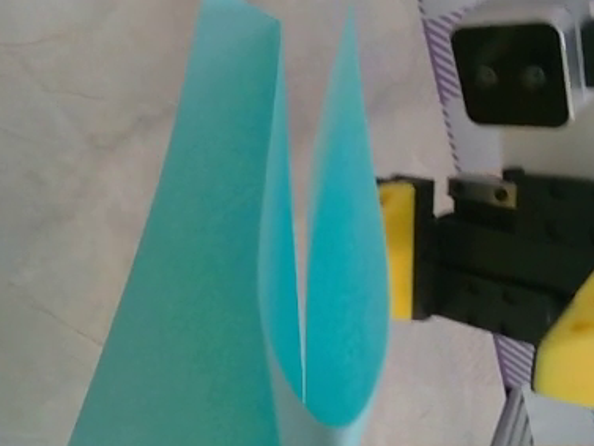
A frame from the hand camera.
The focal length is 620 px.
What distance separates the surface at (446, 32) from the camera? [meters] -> Close to 0.679 m.
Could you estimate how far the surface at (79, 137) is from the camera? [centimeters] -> It's roughly 21.9 cm from the lens.
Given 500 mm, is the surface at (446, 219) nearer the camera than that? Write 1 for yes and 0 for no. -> 1
